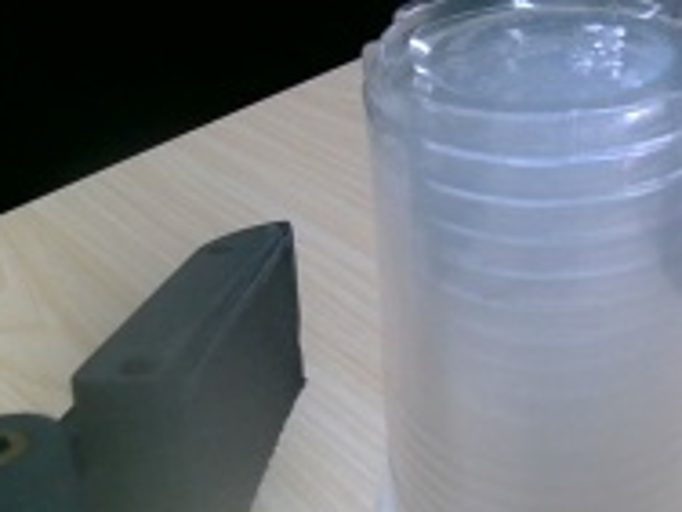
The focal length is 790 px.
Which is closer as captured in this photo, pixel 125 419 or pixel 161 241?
pixel 125 419

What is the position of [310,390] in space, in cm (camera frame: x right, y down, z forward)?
(-1.0, 5.3, 32.2)

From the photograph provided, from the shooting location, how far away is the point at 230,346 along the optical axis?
0.080m

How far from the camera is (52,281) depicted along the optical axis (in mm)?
415

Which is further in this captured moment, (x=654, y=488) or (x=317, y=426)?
(x=317, y=426)

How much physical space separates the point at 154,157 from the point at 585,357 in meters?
0.442

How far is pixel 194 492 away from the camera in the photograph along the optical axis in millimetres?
74

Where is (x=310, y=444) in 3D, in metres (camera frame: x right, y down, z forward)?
(-0.010, 0.069, 0.299)

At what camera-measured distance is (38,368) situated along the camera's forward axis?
36.2cm

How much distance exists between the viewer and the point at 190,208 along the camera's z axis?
0.450 meters

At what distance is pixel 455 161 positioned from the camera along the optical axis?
9.3cm

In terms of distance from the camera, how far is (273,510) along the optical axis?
278mm

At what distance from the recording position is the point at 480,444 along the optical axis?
0.373 feet

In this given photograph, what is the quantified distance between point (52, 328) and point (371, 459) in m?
0.173

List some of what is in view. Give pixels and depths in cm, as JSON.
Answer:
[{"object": "cups", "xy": [560, 335], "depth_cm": 9.8}]

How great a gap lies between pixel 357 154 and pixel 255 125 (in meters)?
0.085

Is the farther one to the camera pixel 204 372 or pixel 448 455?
pixel 448 455
